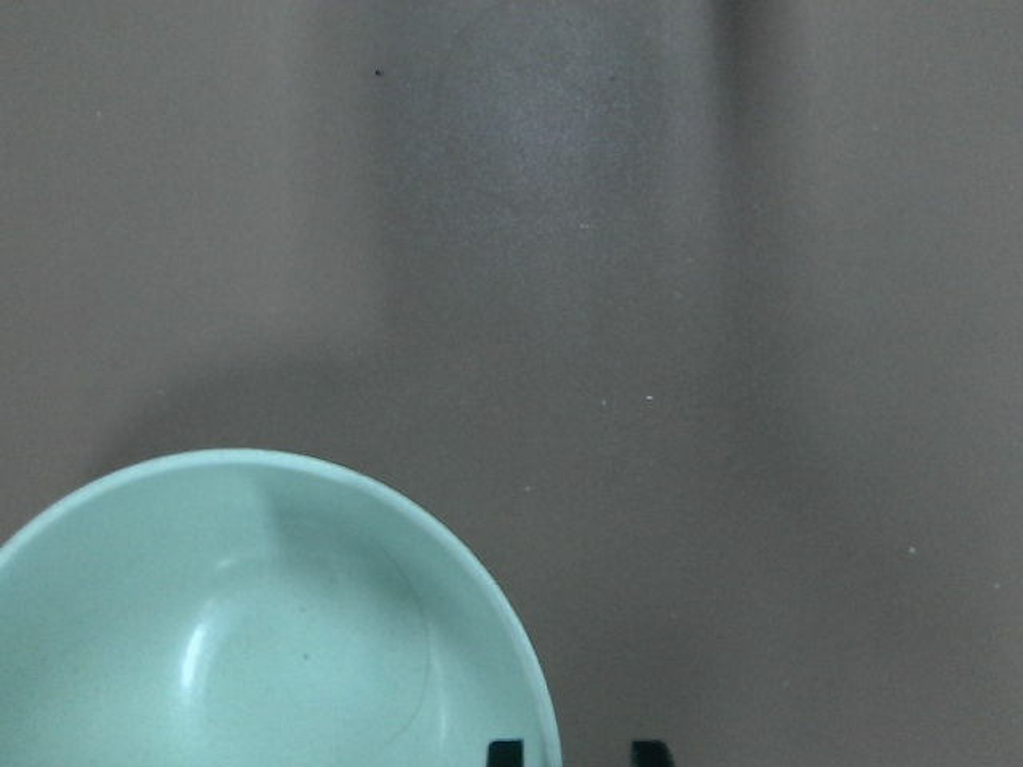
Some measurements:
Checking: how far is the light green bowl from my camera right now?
Approx. 7.7 inches
